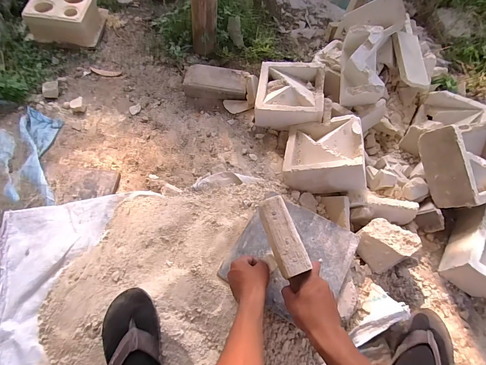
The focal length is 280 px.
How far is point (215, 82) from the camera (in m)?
0.923
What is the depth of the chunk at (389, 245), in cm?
68.0
